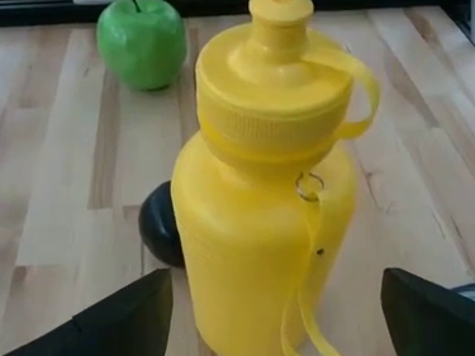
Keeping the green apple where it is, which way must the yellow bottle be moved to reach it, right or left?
left
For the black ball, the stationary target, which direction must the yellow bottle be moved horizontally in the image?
left
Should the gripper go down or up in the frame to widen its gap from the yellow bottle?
down
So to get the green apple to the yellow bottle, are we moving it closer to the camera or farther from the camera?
closer
